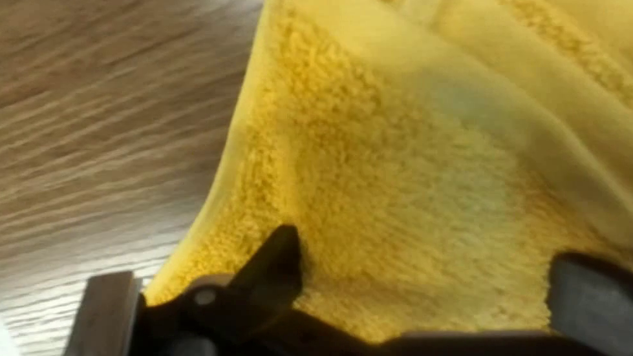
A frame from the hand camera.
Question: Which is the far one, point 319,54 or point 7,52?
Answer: point 7,52

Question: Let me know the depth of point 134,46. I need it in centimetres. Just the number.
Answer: 15.6

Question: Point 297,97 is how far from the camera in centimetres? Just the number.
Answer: 13.6

